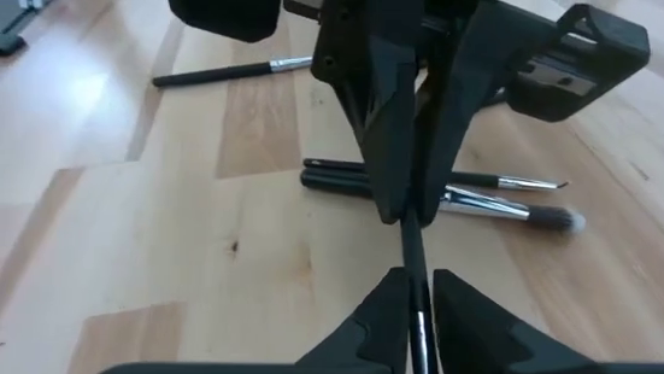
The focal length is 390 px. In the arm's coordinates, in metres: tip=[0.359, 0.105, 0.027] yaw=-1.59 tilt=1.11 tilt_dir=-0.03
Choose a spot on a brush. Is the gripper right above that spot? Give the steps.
Brush: at (335, 181)
Going straight down, the gripper lands at: (409, 349)
Gap right in the picture ≈ -0.035 m
Gap up in the picture ≈ 0.085 m
Picture right, in the arm's axes = (cos(yaw), sin(yaw)) = (cos(-1.59), sin(-1.59)) = (-0.019, -1.000)
Picture up, in the arm's axes = (-sin(yaw), cos(yaw)) = (1.000, -0.019)
Move = gap right × picture right + gap up × picture up = -0.035 × (-0.019, -1.000) + 0.085 × (1.000, -0.019) = (0.086, 0.033) m
New position = tip + move = (0.359, 0.105) + (0.086, 0.033) = (0.445, 0.138) m
Length of the move = √(0.086² + 0.033²) = 0.092 m
Lined up (within 0.02 m)? 0.092 ≥ 0.02, so no
